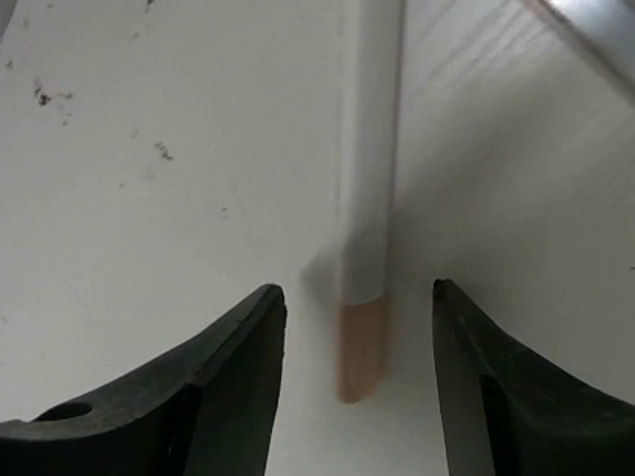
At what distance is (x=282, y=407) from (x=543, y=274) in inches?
3.73

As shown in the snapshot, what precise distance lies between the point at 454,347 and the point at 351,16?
0.262 ft

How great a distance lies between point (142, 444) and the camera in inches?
2.48

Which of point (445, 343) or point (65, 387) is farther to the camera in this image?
point (65, 387)

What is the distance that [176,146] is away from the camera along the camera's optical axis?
174 millimetres

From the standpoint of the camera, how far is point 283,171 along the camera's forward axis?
0.527 ft

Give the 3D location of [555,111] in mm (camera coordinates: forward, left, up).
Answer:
(124, -51, 27)

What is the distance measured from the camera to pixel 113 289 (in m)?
0.21

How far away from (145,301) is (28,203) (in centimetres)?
5.3

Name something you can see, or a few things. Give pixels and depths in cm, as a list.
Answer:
- metal rail (623, 13): 12.2 cm

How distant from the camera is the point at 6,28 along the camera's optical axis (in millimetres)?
190

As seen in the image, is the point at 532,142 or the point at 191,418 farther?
the point at 532,142

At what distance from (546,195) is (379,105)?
1.72 inches

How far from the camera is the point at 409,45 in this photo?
13.3cm

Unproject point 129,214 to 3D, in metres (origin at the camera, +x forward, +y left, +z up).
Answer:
(0.192, 0.057, 0.008)

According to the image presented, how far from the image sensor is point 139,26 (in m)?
0.17

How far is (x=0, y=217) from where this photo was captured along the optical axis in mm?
223

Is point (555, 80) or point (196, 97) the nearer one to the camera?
point (555, 80)
